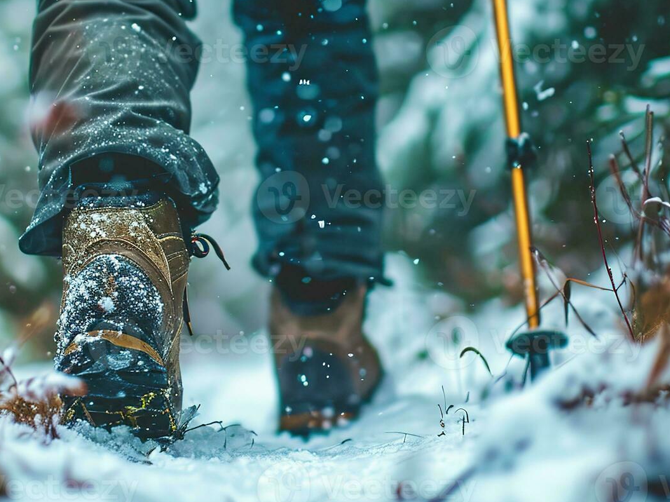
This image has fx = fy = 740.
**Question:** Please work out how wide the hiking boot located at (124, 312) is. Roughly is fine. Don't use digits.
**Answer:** Ten centimetres

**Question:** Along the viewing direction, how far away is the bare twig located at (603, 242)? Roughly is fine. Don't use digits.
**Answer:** Fifty-six centimetres

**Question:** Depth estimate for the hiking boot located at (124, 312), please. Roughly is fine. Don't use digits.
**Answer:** Fifty-six centimetres

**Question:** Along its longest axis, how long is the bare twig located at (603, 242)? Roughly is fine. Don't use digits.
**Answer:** Fourteen centimetres

